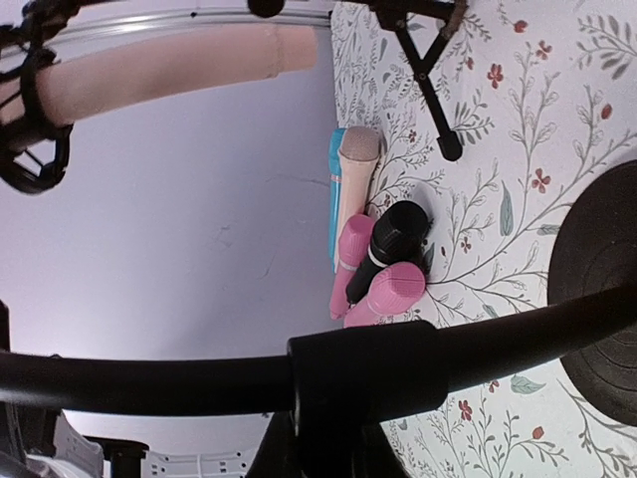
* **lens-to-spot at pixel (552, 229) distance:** 6 inches
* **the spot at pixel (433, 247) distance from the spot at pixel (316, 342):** 9 inches
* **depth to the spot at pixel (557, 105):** 6 inches
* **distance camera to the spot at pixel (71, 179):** 21 inches
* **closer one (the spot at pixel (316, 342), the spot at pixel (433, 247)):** the spot at pixel (316, 342)
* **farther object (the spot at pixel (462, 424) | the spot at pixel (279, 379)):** the spot at pixel (462, 424)
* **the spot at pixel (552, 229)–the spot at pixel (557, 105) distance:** 3 inches
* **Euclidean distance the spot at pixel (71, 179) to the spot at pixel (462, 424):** 29 inches
